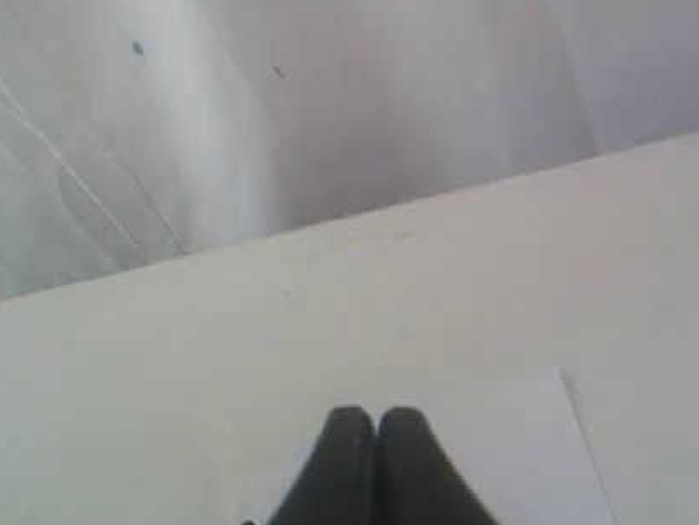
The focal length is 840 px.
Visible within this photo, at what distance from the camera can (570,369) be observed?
477mm

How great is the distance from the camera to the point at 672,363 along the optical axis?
45.4cm

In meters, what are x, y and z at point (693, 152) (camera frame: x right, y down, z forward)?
(0.228, -0.073, 0.558)

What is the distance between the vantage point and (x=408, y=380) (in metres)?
0.519

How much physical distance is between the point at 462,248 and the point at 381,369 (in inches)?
4.30

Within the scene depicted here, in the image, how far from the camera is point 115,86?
0.714 m

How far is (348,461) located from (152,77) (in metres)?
0.648

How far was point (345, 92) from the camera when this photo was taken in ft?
2.231

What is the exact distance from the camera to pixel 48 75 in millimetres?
720

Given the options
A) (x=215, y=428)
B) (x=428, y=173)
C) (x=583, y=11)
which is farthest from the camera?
(x=428, y=173)

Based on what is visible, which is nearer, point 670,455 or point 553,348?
point 670,455

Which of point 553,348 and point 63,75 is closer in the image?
point 553,348

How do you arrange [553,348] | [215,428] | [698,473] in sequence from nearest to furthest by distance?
[698,473] → [553,348] → [215,428]

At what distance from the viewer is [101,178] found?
2.593ft

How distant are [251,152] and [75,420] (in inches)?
10.46

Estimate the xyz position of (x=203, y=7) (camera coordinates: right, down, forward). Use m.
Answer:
(-0.112, -0.196, 0.645)

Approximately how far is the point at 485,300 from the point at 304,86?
0.821ft

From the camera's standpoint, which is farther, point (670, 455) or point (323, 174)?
point (323, 174)

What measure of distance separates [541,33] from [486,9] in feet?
0.149

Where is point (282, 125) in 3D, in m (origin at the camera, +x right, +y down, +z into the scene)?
(-0.057, -0.116, 0.708)

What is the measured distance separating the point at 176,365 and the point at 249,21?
10.52 inches

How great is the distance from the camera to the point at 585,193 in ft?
1.876

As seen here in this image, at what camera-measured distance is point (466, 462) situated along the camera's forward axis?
0.462 metres
